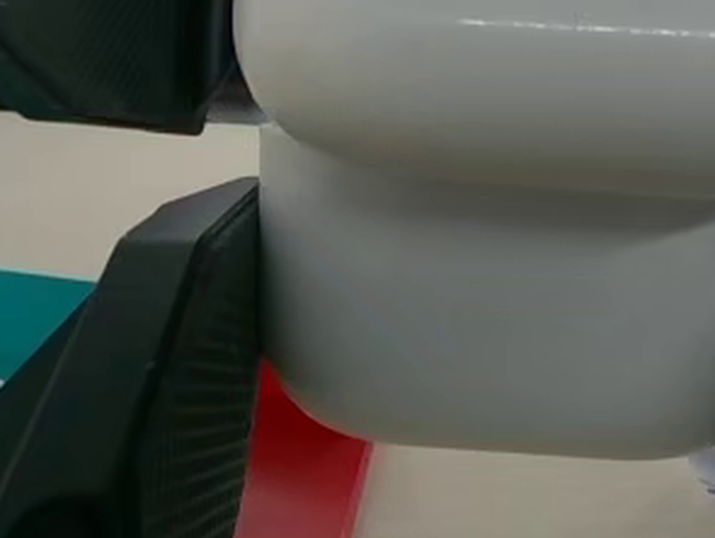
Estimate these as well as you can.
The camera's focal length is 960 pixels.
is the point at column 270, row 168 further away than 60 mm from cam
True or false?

true

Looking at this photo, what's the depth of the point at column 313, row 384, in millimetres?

92 mm

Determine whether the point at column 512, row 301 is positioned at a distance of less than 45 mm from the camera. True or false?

false

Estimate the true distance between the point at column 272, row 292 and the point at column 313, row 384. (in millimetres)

9 mm

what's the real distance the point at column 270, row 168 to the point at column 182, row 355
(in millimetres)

23 mm

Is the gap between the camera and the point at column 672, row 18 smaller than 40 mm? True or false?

false

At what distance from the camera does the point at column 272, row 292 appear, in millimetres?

91 mm

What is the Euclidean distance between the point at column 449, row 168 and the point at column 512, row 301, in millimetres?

16 mm

